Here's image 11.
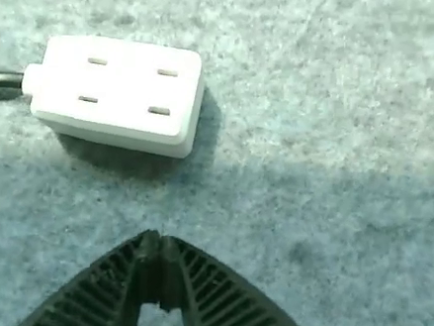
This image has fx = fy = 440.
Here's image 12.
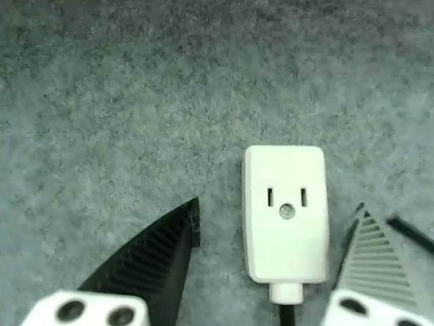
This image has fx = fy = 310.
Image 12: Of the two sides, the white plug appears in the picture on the right.
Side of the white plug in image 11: left.
